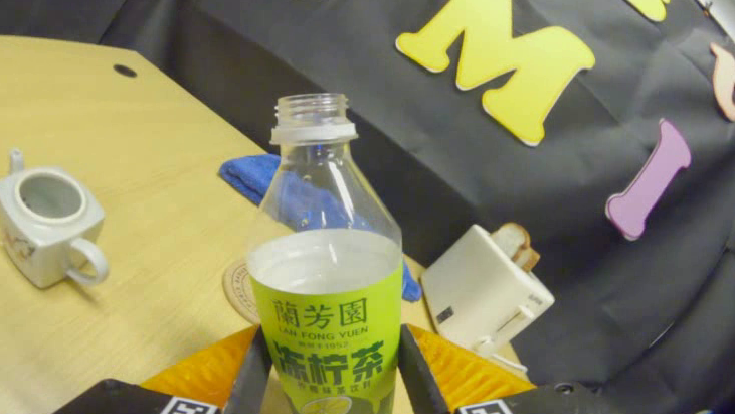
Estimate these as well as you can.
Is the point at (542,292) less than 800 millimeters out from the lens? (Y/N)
Y
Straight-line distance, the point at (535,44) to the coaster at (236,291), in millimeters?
712 millimeters
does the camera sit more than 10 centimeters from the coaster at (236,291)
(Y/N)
Y
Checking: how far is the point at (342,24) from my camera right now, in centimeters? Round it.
57 centimeters
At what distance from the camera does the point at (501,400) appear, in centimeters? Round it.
7 centimeters
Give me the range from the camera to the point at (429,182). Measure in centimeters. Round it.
60 centimeters
